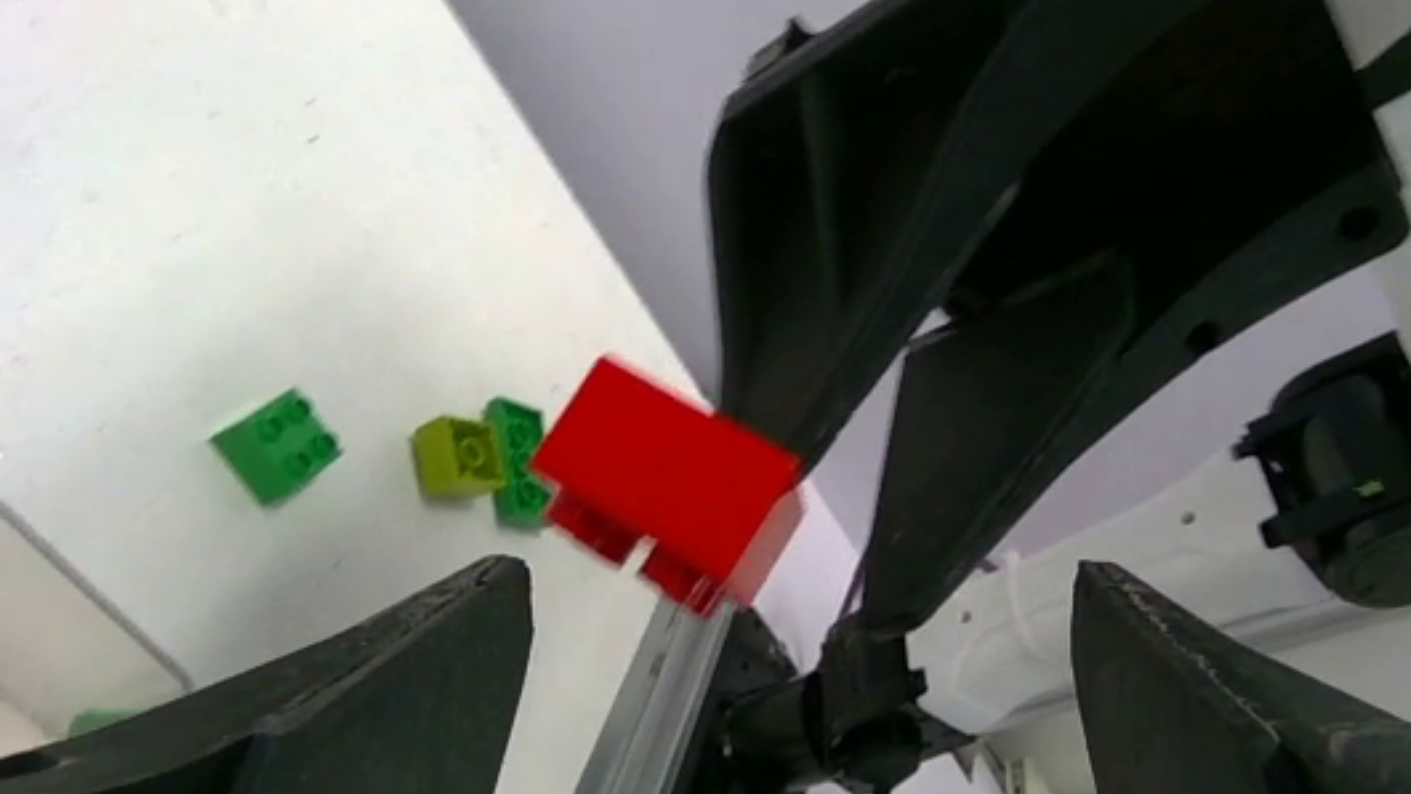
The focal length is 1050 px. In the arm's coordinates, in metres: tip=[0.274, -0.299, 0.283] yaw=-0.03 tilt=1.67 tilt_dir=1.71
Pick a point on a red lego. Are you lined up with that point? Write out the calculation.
Red lego: at (669, 483)
Going straight down, the gripper lands: left of the picture
Error right in the picture ≈ -0.023 m, after correcting for the viewing angle (in raw pixels, the point is right of the landing spot)
Error up in the picture ≈ 0.001 m
Picture right, in the arm's axes = (cos(yaw), sin(yaw)) = (cos(-0.03), sin(-0.03)) = (1.000, -0.030)
Picture up, in the arm's axes = (-sin(yaw), cos(yaw)) = (0.030, 1.000)
Move = error right × picture right + error up × picture up = -0.023 × (1.000, -0.030) + 0.001 × (0.030, 1.000) = (-0.023, 0.002) m
Goal = tip + move = (0.274, -0.299) + (-0.023, 0.002) = (0.251, -0.297) m
Length of the move = √((-0.023)² + 0.002²) = 0.023 m
Lined up (within 0.02 m)? 0.023 ≥ 0.02, so no
